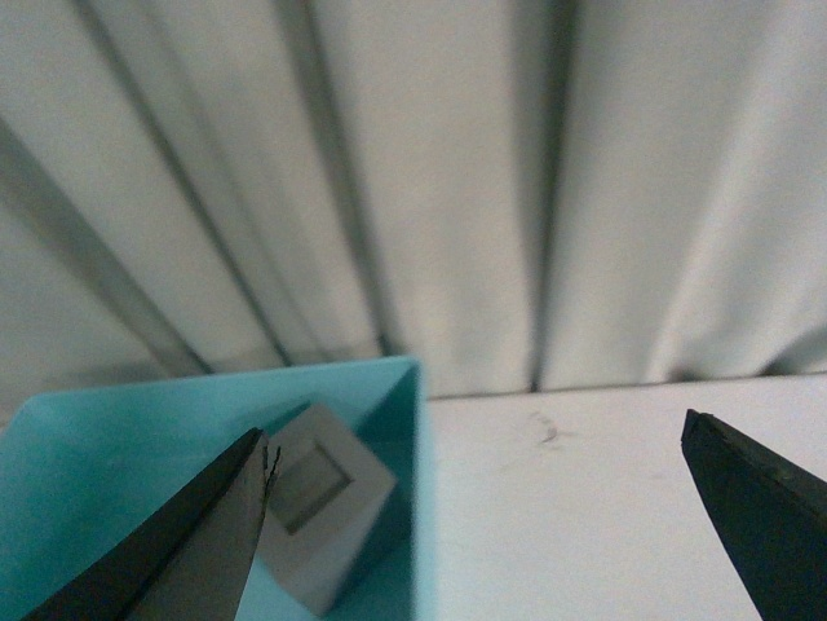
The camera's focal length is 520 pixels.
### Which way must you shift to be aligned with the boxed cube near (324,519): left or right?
Left

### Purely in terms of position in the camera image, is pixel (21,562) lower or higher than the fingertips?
Lower

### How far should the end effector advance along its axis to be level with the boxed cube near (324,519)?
About 5.4 inches

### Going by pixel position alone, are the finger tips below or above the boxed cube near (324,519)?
Above

